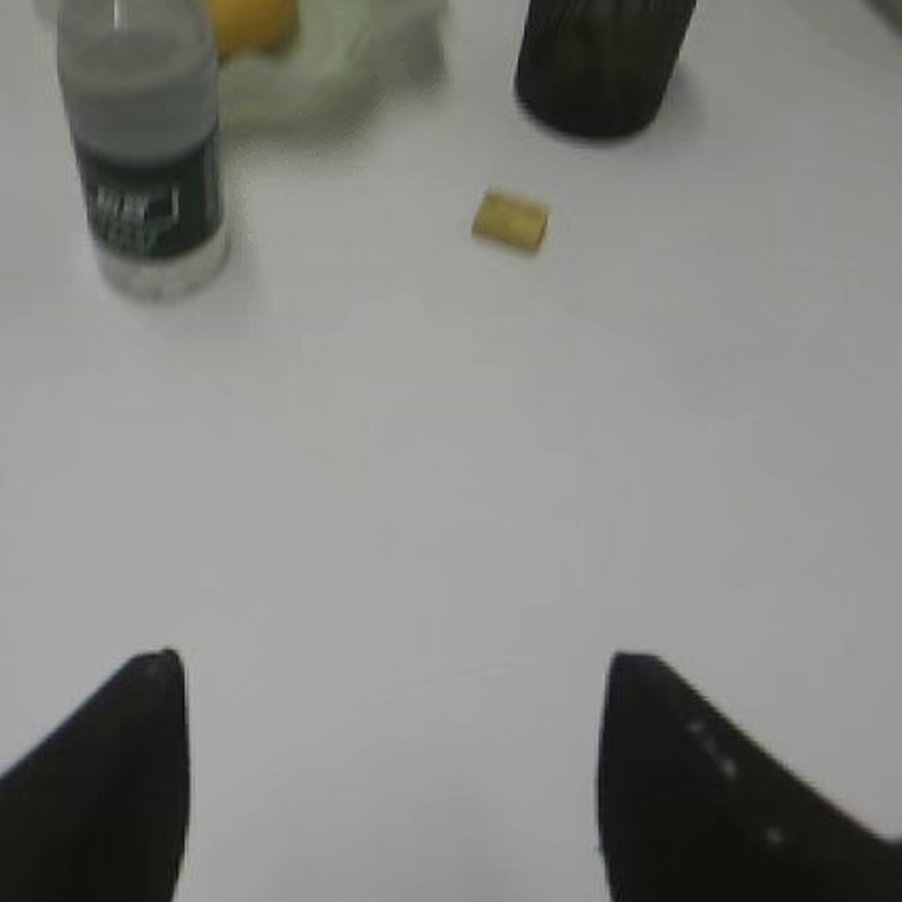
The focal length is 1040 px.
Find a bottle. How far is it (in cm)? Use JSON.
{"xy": [136, 35], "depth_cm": 37.1}
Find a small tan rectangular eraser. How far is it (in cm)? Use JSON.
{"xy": [508, 219], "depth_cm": 48.4}
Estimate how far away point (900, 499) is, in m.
0.425
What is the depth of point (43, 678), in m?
0.362
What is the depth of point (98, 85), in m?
0.379
